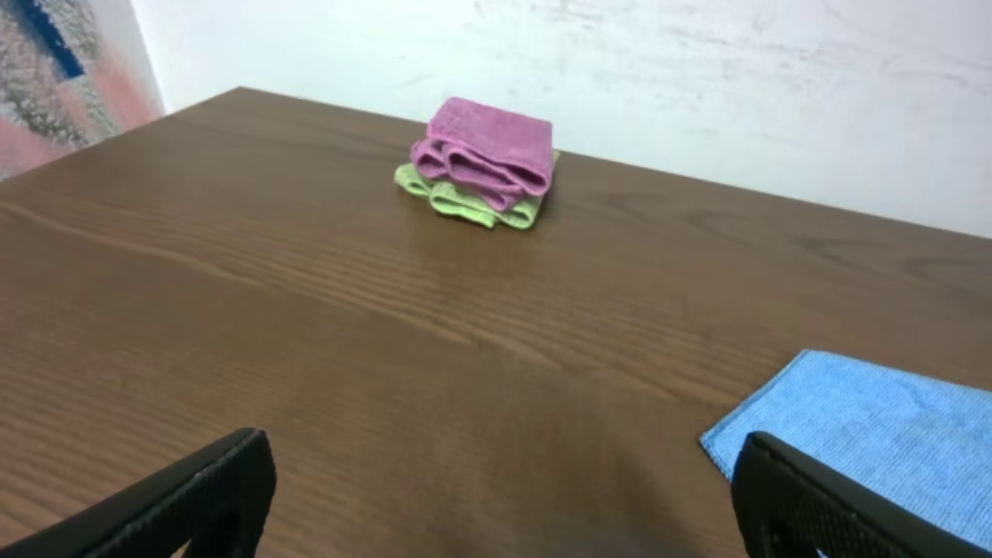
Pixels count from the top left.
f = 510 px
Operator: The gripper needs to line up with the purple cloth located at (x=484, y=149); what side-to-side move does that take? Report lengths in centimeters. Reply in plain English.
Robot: 1.3 centimeters to the left to line up with the purple cloth located at (x=484, y=149).
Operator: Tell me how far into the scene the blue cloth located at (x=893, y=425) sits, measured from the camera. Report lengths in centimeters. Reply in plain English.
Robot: Around 31.2 centimeters.
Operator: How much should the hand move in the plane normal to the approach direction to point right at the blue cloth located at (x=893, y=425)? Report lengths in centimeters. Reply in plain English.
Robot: Aligning the claw with the blue cloth located at (x=893, y=425) in the tool frame takes 24.7 centimeters to the right and 14.7 centimeters down.
